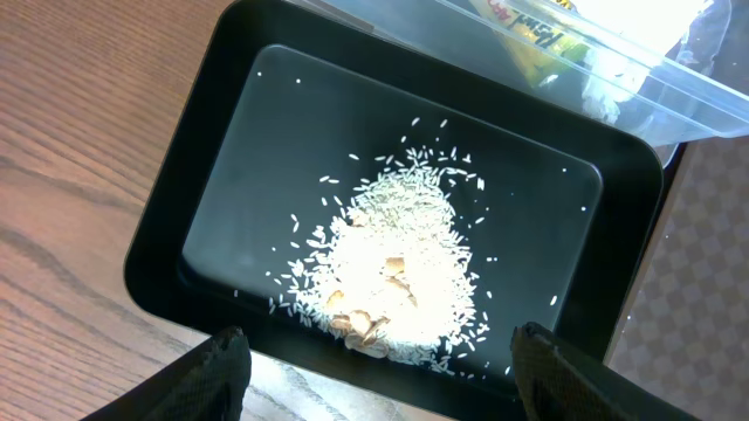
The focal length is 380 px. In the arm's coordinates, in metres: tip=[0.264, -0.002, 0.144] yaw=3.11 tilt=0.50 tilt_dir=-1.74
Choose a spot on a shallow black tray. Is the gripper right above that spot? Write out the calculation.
Shallow black tray: at (274, 40)
Where the gripper would land: (358, 273)
Error right in the image ~ -0.056 m
Error up in the image ~ 0.146 m
Image right, in the arm's axes = (cos(yaw), sin(yaw)) = (cos(3.11), sin(3.11)) = (-1.000, 0.032)
Image up, in the arm's axes = (-sin(yaw), cos(yaw)) = (-0.032, -1.000)
Move = error right * image right + error up * image up = -0.056 * (-1.000, 0.032) + 0.146 * (-0.032, -1.000) = (0.051, -0.148) m
Goal = tip + move = (0.264, -0.002) + (0.051, -0.148) = (0.315, -0.150) m
Distance to move = sqrt(0.051**2 + (-0.148)**2) = 0.157 m
Lined up (within 0.02 m)? 0.157 >= 0.02, so no
